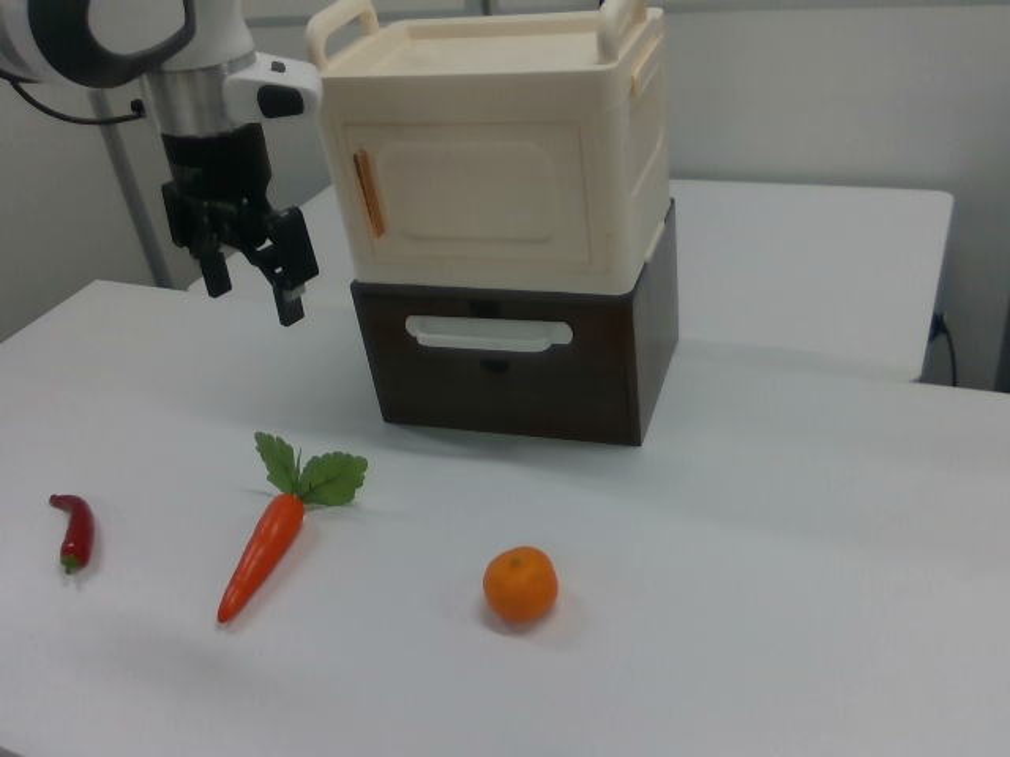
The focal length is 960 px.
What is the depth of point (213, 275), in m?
0.84
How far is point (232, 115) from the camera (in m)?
0.70
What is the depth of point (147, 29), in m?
0.61
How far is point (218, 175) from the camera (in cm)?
72.4
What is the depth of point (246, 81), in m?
0.69
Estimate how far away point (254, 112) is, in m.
0.70
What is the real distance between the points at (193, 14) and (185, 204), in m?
0.20
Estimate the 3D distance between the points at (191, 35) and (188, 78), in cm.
3.1
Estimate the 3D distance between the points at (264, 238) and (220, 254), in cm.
8.0
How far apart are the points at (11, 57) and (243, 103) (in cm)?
15.2
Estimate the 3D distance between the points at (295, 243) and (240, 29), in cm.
16.0
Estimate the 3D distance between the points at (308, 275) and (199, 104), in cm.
15.2
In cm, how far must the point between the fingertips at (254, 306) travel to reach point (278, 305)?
5.3
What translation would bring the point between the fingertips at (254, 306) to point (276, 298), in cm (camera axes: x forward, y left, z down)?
-4.6, -3.0, -0.3
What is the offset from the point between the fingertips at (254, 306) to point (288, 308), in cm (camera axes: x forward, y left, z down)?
-4.1, -3.8, 0.4
